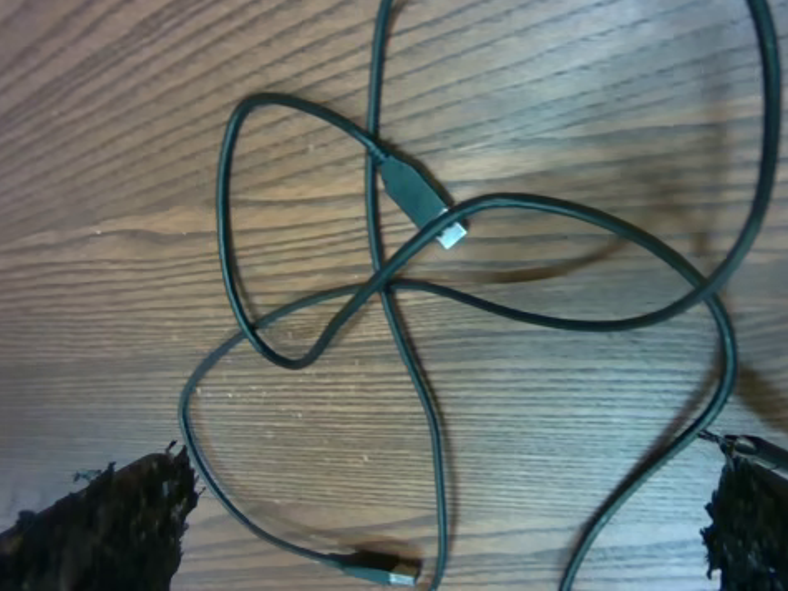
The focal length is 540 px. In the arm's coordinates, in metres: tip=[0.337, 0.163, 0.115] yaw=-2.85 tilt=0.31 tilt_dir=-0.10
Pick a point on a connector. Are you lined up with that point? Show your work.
Connector: at (415, 193)
Where the gripper would land: (549, 286)
Offset right in the image ≈ -0.051 m
Offset up in the image ≈ 0.034 m
Image right, in the arm's axes = (cos(yaw), sin(yaw)) = (cos(-2.85), sin(-2.85)) = (-0.958, -0.287)
Image up, in the arm's axes = (-sin(yaw), cos(yaw)) = (0.287, -0.958)
Move = offset right * image right + offset up * image up = -0.051 * (-0.958, -0.287) + 0.034 * (0.287, -0.958) = (0.059, -0.018) m
New position = tip + move = (0.337, 0.163) + (0.059, -0.018) = (0.396, 0.145) m
Distance to move = sqrt(0.059^2 + (-0.018)^2) = 0.062 m
Lined up (within 0.02 m)? 0.062 >= 0.02, so no
